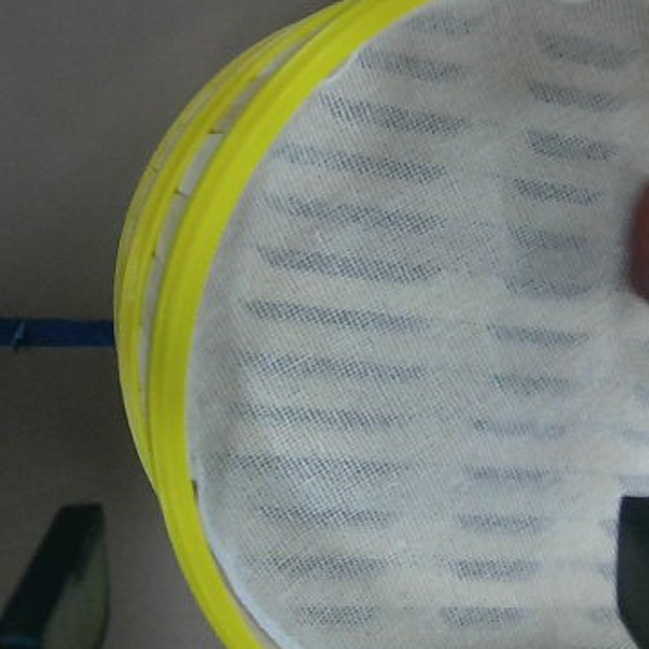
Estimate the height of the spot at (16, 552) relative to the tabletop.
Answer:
0.0 centimetres.
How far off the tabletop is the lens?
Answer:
30.8 centimetres.
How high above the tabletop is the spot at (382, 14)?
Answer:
11.6 centimetres.
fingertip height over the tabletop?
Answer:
16.2 centimetres.
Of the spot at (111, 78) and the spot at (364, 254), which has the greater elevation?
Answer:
The spot at (364, 254).
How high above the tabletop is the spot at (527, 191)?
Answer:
9.0 centimetres.
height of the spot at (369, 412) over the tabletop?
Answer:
9.1 centimetres.
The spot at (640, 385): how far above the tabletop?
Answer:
9.1 centimetres.
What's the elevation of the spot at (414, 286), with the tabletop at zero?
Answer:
9.0 centimetres.
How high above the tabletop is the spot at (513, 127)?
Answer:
9.1 centimetres.
